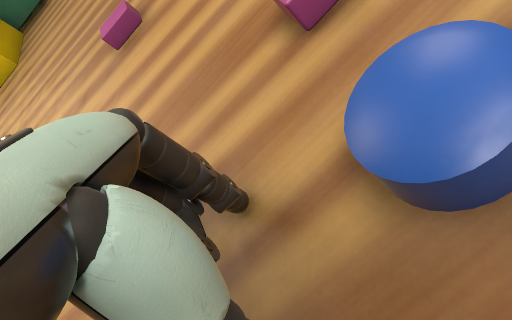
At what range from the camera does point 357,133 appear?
12.7cm

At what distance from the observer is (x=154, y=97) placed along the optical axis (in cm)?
29.7

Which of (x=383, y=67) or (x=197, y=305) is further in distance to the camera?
(x=383, y=67)

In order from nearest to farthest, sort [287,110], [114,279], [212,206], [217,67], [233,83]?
[114,279] → [212,206] → [287,110] → [233,83] → [217,67]

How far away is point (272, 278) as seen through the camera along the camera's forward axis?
0.508ft

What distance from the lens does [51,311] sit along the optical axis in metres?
0.062

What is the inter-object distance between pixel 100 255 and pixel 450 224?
0.100 meters

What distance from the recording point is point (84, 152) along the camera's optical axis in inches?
3.32

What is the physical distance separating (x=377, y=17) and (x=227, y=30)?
117 mm

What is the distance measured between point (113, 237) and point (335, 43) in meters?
0.153

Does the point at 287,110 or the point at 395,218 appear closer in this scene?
the point at 395,218

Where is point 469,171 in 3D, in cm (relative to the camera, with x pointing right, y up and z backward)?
(5.5, -0.3, -10.3)

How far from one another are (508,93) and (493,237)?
4.0 centimetres

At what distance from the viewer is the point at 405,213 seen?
13.2 centimetres

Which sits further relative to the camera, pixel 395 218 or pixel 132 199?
pixel 395 218

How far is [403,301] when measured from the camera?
0.120 metres

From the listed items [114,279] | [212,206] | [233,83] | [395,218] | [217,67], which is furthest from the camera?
[217,67]

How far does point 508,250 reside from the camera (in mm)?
108

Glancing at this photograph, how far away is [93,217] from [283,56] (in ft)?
0.532

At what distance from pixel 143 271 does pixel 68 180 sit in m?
0.022

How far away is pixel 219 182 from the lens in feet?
0.513

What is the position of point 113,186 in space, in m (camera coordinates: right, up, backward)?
(-0.029, -0.005, -0.082)

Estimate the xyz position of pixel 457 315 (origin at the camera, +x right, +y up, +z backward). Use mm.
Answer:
(55, -42, -109)
